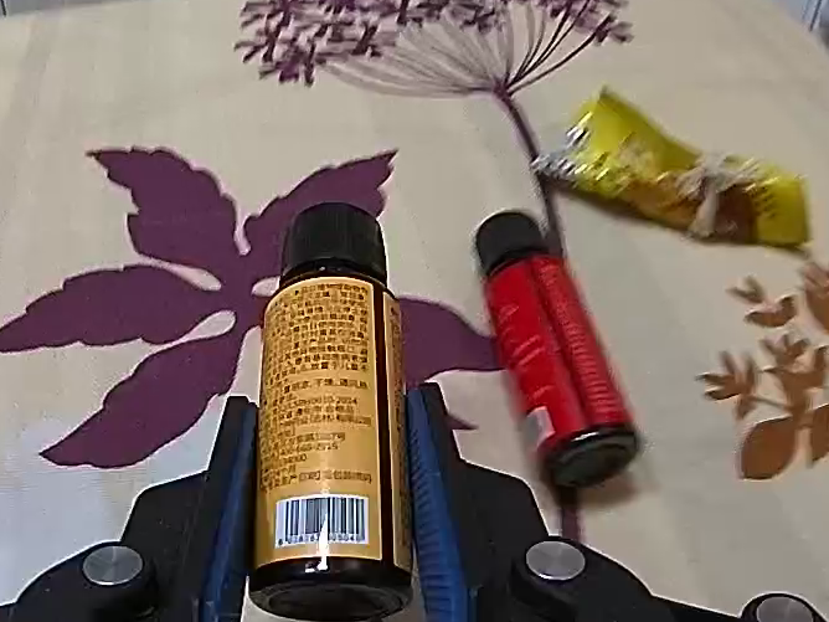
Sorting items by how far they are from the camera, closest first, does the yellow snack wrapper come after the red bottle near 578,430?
yes
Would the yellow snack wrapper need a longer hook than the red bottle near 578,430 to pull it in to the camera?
yes
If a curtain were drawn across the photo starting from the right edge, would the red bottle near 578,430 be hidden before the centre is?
yes
